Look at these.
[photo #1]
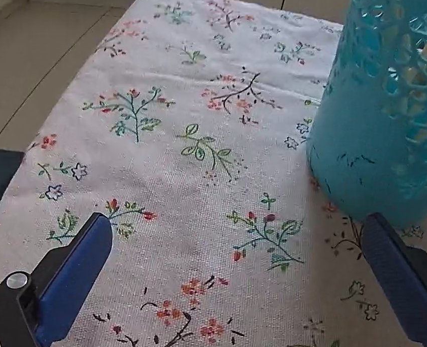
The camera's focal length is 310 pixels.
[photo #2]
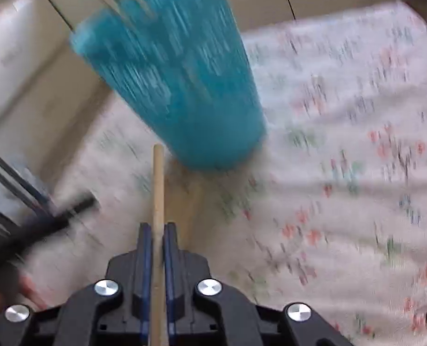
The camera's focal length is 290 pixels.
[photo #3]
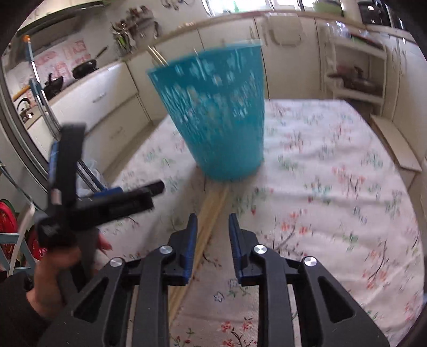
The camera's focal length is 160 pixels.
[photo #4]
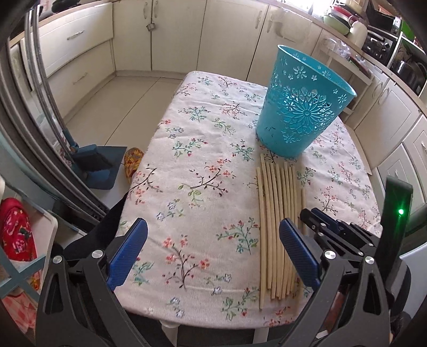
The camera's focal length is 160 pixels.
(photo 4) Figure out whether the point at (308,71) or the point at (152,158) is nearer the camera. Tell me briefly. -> That's the point at (308,71).
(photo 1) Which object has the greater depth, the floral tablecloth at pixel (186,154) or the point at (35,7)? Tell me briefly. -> The point at (35,7) is more distant.
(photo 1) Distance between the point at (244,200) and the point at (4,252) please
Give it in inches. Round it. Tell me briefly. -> They're about 5 inches apart.
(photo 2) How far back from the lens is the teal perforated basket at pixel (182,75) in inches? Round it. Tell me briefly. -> 7 inches.
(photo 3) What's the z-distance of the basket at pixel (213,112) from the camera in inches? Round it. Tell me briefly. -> Looks like 5 inches.
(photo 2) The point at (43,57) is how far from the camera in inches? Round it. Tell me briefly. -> Around 44 inches.
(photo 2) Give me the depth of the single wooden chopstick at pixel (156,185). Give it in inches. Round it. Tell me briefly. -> That's 6 inches.
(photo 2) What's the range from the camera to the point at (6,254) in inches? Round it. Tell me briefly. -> 7 inches.
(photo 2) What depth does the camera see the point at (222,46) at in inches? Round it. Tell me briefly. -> Maybe 8 inches.
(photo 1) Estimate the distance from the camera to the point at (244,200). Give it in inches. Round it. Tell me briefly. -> It's about 6 inches away.
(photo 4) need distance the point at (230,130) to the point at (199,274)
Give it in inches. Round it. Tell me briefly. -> About 9 inches, straight-line.
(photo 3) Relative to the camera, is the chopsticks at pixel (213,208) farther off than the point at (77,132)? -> yep
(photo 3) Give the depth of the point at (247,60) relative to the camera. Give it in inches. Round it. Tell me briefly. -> The depth is 4 inches.
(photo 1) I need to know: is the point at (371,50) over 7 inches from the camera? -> nope
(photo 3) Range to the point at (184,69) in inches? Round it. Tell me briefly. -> 4 inches.
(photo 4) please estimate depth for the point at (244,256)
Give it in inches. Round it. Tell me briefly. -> It's about 7 inches away.
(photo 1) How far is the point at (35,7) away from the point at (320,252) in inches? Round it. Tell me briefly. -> Best guess: 57 inches.
